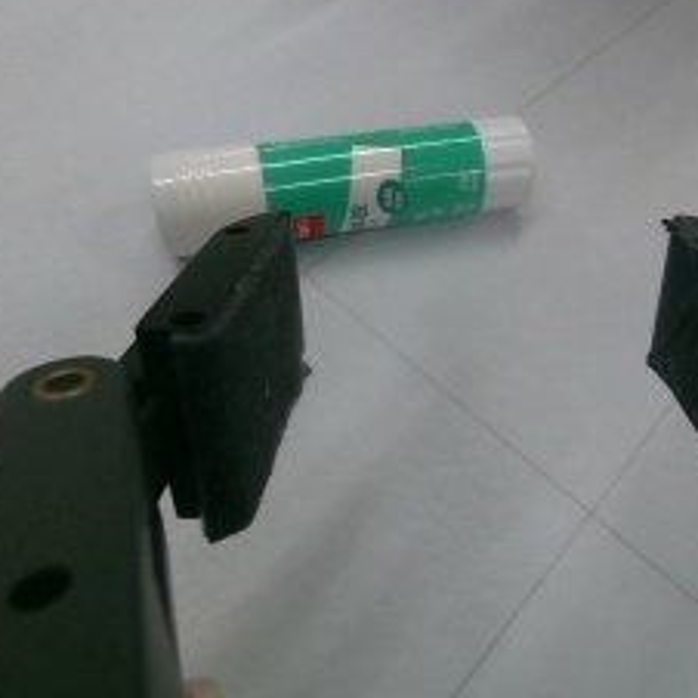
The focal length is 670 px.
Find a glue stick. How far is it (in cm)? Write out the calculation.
Position in the image: (344, 183)
Edges: (155, 209), (533, 152)
Size in the image = sqrt((533 - 155)^2 + (209 - 152)^2) = 382 px
Real size ≈ 9.5 cm
Distance = focal length * real size / size in the image = 670 * 9.5 / 382 = 16.7 cm
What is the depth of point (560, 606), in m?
0.14
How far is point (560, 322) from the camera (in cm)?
17.5
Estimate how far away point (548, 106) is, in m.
0.22
